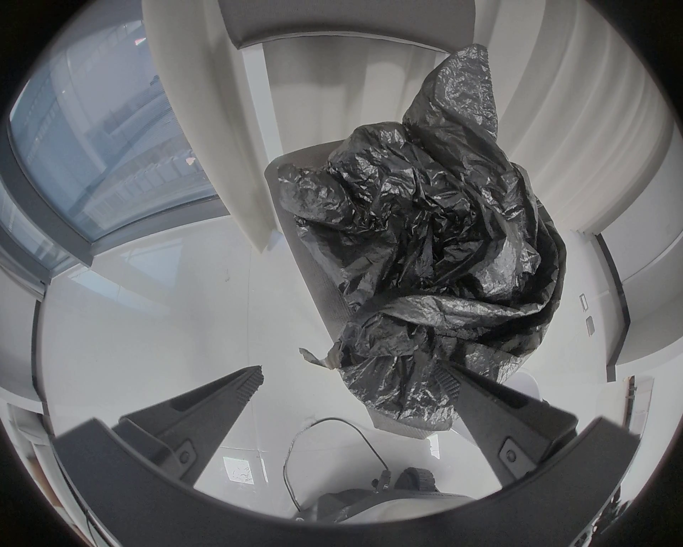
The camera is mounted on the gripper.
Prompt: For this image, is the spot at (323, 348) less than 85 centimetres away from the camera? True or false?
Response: true

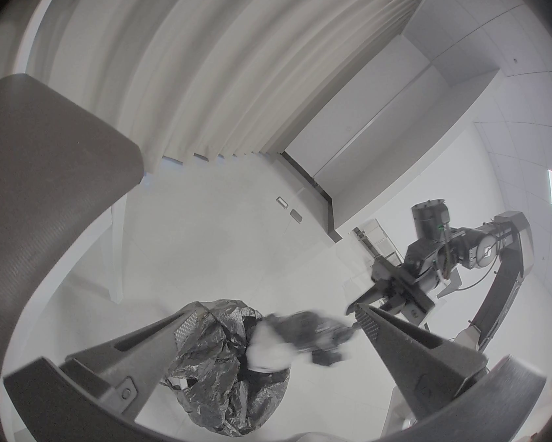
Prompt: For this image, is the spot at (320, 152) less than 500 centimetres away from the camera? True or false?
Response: true

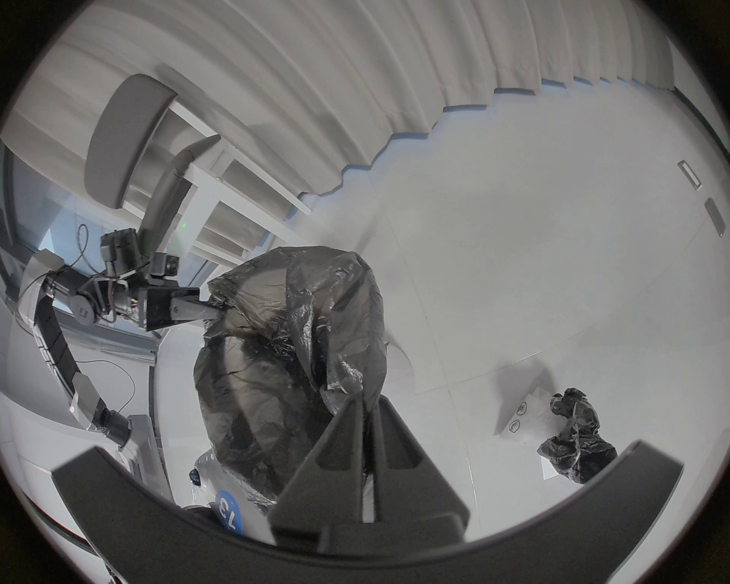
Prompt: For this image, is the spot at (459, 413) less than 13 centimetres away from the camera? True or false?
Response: false

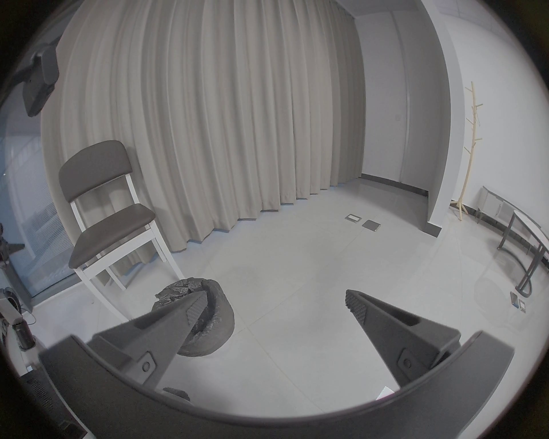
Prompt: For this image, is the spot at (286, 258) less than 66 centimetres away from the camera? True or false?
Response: false

